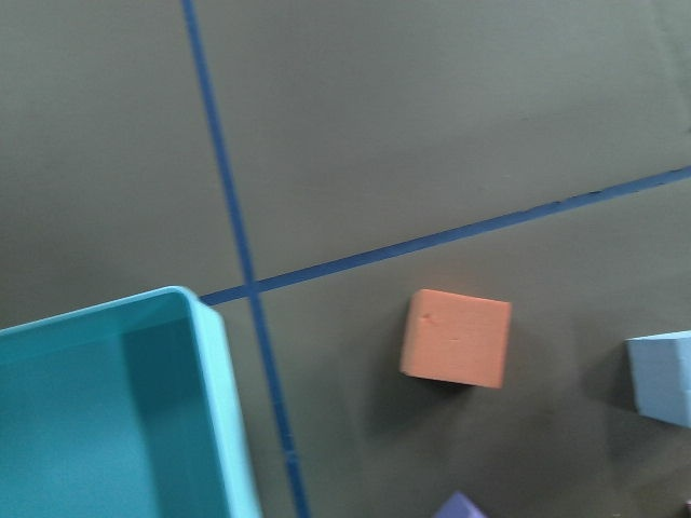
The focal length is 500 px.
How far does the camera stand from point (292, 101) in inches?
17.09

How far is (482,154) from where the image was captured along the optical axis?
42.9 cm

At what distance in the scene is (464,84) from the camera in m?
0.438

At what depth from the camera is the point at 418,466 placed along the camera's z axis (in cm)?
39.3

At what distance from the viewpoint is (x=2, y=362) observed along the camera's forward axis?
39.3cm

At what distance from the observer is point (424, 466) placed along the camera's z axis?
1.291 feet

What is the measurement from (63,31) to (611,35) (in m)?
0.487

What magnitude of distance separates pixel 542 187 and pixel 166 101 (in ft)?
1.082

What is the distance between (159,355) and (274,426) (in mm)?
108

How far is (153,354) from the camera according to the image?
15.80 inches

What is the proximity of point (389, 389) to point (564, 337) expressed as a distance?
0.149 m

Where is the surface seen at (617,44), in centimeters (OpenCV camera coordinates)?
(24.1, -19.4, 44.5)

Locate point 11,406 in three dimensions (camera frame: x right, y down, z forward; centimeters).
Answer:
(-26.4, 11.4, 39.4)

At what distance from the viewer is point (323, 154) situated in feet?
1.403

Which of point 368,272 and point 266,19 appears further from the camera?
point 266,19

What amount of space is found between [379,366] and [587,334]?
17.2cm

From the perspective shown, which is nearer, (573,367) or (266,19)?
(573,367)

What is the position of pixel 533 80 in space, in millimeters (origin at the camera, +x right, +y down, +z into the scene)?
(164, -159, 439)

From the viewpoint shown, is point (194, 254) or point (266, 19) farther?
point (266, 19)

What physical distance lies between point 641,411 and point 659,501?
70 mm

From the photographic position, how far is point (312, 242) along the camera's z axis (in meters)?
0.417
